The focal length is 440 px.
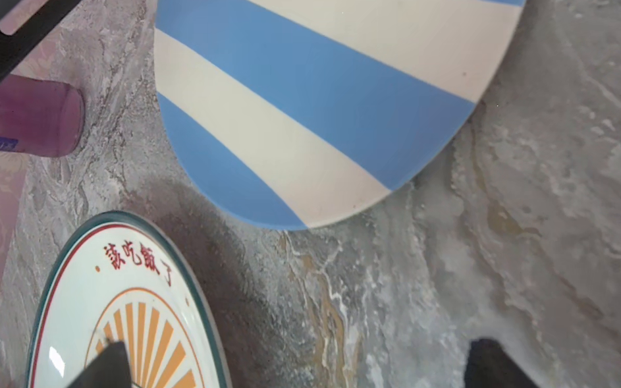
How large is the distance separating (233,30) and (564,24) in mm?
146

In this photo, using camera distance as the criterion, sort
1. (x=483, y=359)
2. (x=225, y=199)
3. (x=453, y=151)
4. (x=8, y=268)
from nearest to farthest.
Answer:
(x=483, y=359) → (x=453, y=151) → (x=225, y=199) → (x=8, y=268)

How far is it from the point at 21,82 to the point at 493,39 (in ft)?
1.021

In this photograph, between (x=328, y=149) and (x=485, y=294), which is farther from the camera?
(x=328, y=149)

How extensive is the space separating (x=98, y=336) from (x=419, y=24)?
0.248m

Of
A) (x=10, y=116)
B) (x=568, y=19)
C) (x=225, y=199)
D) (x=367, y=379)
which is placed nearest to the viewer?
(x=568, y=19)

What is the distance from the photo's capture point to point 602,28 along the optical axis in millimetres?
121

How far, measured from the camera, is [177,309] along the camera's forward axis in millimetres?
228

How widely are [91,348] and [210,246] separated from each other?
11.6cm

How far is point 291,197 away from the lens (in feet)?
0.601

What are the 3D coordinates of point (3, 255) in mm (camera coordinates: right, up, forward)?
(-327, -58, 478)

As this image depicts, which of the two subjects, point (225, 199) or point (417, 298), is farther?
point (225, 199)

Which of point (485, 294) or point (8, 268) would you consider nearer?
point (485, 294)

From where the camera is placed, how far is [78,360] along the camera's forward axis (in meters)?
0.287

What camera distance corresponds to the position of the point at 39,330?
0.295 meters

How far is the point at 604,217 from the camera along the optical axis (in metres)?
0.123

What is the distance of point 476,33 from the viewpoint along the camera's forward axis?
0.133 metres

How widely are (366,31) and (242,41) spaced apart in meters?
0.071

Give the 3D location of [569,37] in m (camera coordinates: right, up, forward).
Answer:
(0.075, 0.043, 0.126)

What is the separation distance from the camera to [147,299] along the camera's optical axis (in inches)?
9.75

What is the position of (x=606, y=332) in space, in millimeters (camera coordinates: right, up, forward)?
(75, -32, 124)

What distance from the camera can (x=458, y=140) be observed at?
0.484 ft

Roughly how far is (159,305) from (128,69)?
147mm
